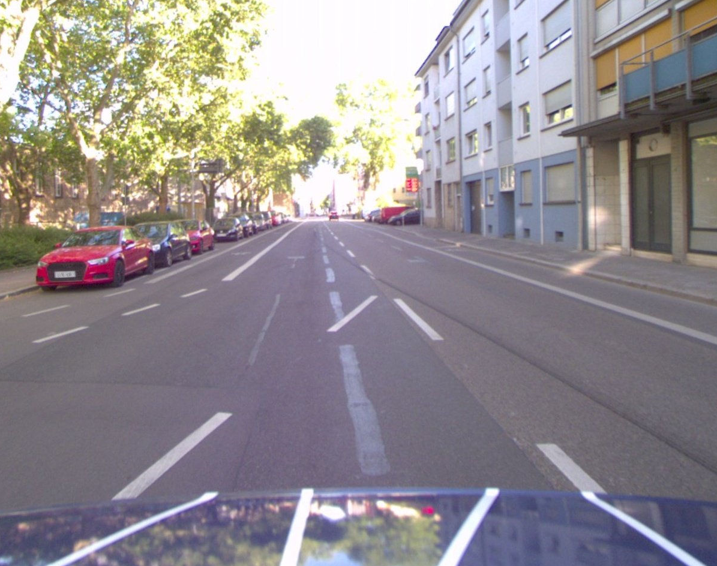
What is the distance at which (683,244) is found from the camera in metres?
13.7

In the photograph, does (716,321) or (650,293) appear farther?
(650,293)

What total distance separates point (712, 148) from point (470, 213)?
63.3 feet

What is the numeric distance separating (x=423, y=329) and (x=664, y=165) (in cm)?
998

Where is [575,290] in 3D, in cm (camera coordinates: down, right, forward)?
(6, 437, 1179)

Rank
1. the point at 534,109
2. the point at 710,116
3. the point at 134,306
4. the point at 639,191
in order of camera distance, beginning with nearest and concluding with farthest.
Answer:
the point at 134,306
the point at 710,116
the point at 639,191
the point at 534,109

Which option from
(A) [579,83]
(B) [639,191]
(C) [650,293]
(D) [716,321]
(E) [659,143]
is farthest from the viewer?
(A) [579,83]

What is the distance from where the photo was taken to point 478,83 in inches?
1125

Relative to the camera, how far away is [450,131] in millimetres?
34889

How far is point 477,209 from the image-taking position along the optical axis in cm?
3144

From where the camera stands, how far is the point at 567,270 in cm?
1467

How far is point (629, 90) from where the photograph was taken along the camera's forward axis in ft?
42.0

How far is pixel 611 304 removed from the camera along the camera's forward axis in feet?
33.2

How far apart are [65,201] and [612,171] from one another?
1897 inches

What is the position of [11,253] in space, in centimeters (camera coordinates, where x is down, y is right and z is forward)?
(-85, -989, 1466)

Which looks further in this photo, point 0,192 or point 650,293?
point 0,192

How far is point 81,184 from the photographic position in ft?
173

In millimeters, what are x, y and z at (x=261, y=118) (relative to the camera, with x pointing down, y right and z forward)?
(-11646, -6874, 36807)

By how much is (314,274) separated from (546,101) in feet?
40.1

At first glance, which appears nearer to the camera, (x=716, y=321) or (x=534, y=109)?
(x=716, y=321)

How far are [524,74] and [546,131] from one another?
11.6 ft

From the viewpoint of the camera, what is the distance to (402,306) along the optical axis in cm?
960

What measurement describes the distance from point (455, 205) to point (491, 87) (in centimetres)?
935
